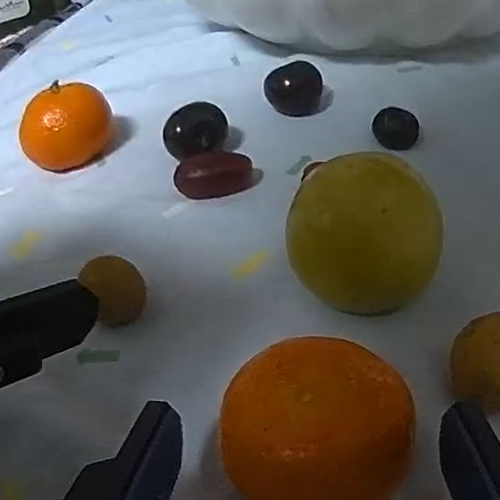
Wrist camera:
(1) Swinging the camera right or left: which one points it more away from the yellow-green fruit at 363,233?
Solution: left
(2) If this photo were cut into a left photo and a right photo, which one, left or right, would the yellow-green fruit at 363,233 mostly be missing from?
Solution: left
